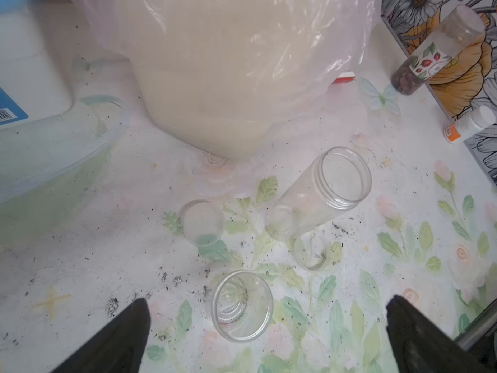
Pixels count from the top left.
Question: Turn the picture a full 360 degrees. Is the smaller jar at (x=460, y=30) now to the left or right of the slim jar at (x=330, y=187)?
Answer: right

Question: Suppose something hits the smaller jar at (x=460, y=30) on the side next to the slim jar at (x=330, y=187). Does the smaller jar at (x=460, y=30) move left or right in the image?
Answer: right

